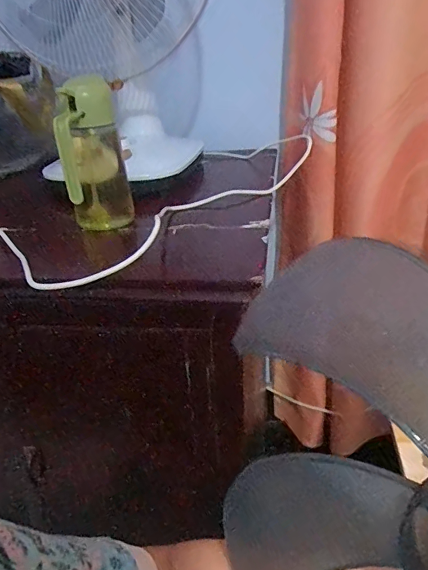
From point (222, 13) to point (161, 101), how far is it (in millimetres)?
174

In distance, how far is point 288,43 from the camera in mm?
799

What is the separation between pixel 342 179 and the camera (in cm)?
83.4

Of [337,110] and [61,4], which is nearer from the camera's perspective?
[61,4]

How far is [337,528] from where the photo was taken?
250mm

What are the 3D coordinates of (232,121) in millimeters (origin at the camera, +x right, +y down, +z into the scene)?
(39, -347, 933)

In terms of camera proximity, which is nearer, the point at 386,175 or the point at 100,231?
the point at 100,231

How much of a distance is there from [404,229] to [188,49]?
539 mm

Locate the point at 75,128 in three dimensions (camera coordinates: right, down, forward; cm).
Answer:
(-16.0, -18.1, 51.0)

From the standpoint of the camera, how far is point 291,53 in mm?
793

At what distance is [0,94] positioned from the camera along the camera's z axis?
77.7cm

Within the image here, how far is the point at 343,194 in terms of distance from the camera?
84.8 centimetres

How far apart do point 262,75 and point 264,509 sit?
0.824 m

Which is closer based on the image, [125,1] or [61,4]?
[61,4]

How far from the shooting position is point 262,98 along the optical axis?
0.923m

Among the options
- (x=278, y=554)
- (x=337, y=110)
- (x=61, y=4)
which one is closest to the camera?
(x=278, y=554)

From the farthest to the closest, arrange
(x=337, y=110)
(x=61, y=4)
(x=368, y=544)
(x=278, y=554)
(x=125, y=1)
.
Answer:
(x=337, y=110)
(x=125, y=1)
(x=61, y=4)
(x=278, y=554)
(x=368, y=544)

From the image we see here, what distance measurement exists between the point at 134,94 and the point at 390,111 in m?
0.445

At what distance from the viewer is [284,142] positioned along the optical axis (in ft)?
2.725

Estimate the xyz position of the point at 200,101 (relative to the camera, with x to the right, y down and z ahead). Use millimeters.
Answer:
(-26, -360, 861)

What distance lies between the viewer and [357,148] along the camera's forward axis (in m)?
0.797

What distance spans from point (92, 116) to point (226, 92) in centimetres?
44.0

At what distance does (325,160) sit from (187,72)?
0.959ft
